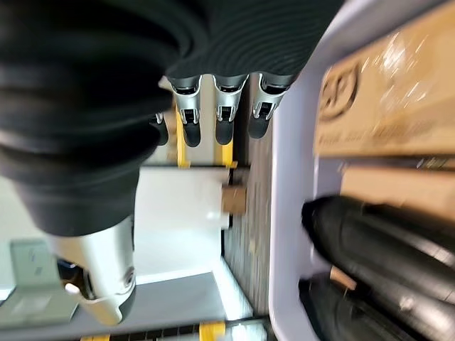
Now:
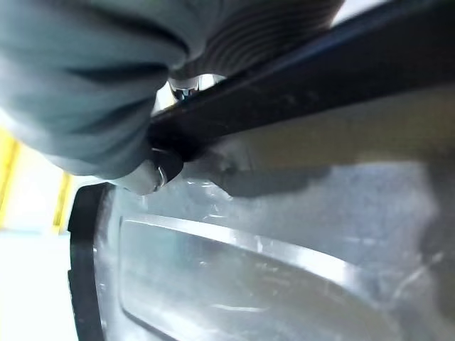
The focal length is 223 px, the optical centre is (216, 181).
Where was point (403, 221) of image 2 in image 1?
out of view
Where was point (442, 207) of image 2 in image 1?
out of view
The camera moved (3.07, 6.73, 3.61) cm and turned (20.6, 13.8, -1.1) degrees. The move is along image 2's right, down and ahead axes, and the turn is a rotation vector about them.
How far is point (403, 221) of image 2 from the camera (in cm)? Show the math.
In image 1: out of view, so can't triangulate
Depth ≈ 7.1 cm
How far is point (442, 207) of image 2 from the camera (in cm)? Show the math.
In image 1: out of view, so can't triangulate
Depth ≈ 6.5 cm
